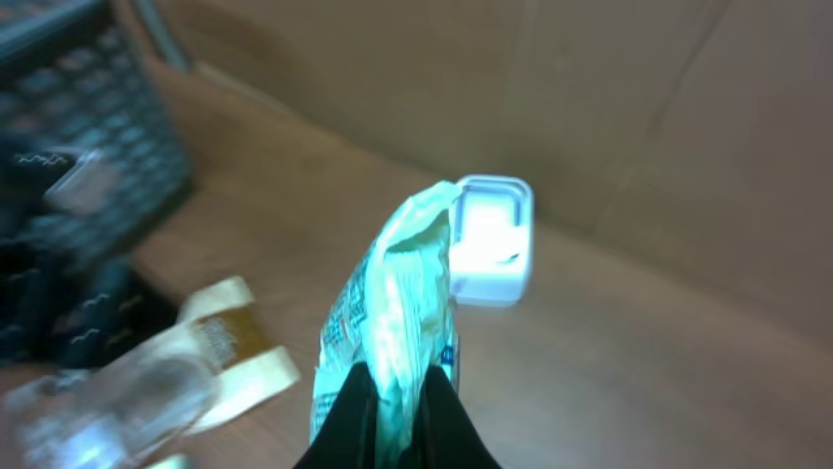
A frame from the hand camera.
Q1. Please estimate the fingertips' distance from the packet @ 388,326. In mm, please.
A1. around 17 mm

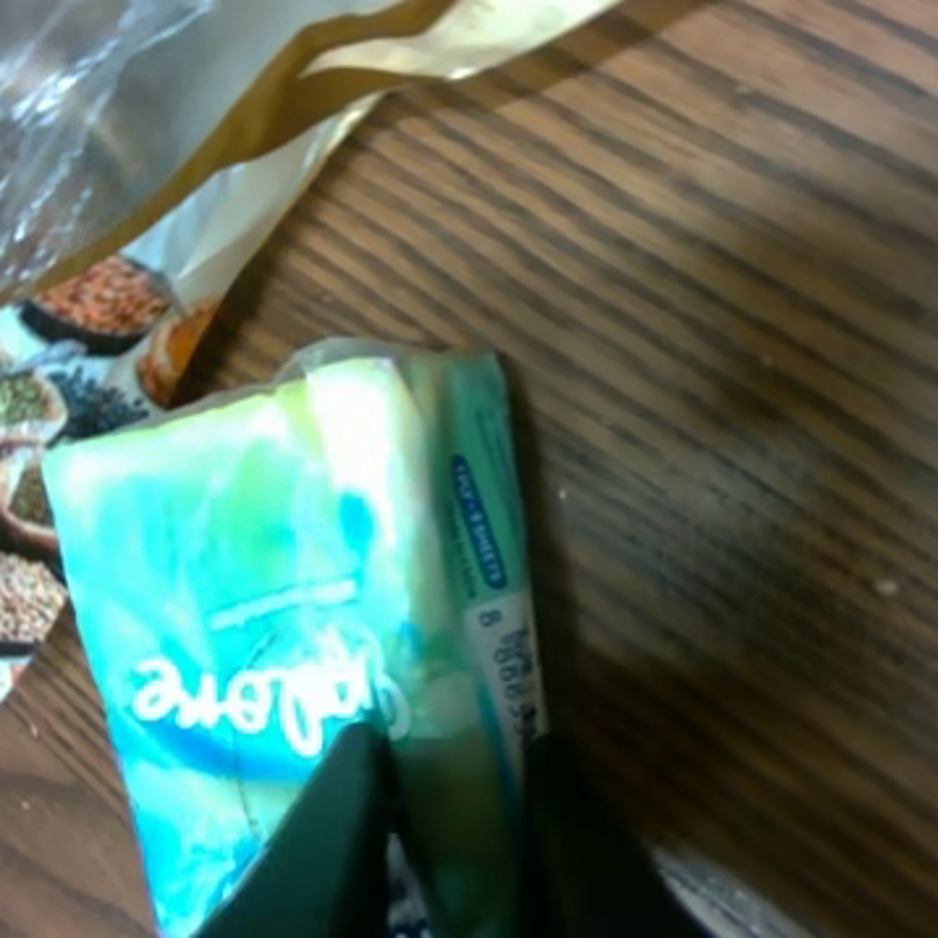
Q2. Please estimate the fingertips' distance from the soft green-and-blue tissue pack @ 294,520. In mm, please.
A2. around 36 mm

